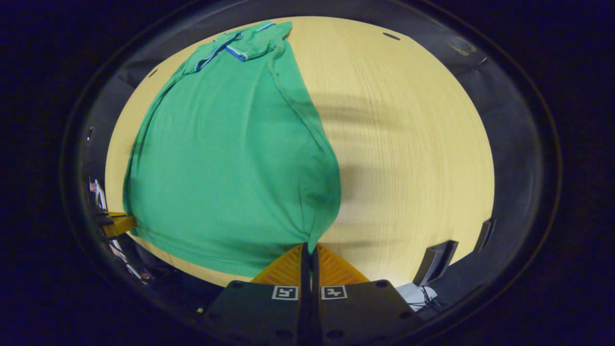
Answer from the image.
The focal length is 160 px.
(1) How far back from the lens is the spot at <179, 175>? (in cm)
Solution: 14.0
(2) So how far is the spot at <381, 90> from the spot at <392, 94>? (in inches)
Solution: 0.6
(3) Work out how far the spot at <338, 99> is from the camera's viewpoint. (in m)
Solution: 0.150
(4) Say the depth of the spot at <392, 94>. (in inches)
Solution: 5.9
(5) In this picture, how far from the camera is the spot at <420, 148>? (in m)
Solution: 0.140
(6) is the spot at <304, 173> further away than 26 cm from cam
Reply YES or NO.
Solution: NO
